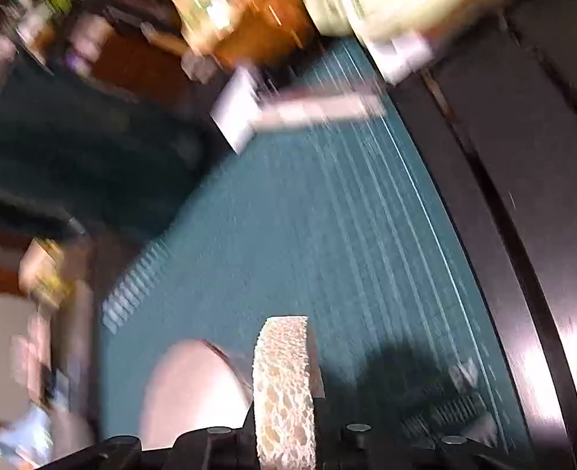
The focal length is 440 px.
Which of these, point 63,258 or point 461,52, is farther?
point 63,258

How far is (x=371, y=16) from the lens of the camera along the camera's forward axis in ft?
0.865

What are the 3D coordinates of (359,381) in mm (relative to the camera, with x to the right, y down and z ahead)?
(37, 75, 215)

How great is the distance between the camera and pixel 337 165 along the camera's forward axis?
0.277 metres

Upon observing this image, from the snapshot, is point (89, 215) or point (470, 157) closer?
point (470, 157)

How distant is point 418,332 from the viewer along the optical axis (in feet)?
0.650

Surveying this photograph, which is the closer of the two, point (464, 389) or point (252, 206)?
point (464, 389)

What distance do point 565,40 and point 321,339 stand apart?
0.710 feet

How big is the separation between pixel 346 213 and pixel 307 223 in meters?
0.033

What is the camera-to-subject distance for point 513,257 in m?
0.174

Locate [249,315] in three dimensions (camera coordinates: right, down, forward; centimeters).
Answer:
(-2.7, 5.7, 30.2)

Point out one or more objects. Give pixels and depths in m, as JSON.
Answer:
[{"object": "sponge", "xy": [283, 402], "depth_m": 0.088}]

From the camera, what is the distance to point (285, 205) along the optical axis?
0.308m

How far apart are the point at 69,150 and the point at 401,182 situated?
0.993 feet

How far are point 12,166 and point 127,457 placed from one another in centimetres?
37.3

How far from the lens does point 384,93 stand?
0.855 feet

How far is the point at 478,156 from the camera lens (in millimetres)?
202

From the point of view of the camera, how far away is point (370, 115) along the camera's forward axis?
266mm
